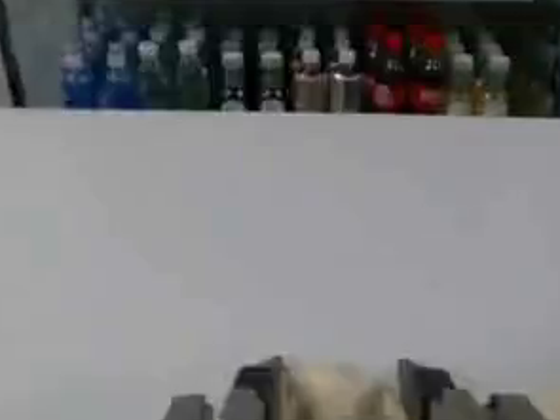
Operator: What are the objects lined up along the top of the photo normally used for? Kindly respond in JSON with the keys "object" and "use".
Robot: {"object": "bottles", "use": "holding liquids such as beverages"}
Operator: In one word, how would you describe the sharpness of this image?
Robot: Blurry
Operator: What distance is the spot at (128, 42) from the camera at in millimeters?
Robot: 1211 mm
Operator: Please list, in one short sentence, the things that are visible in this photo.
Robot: The photo shows rows of bottles, a large pale blank surface, dark and grey gripper parts, and a blurry beige object at the bottom edge.
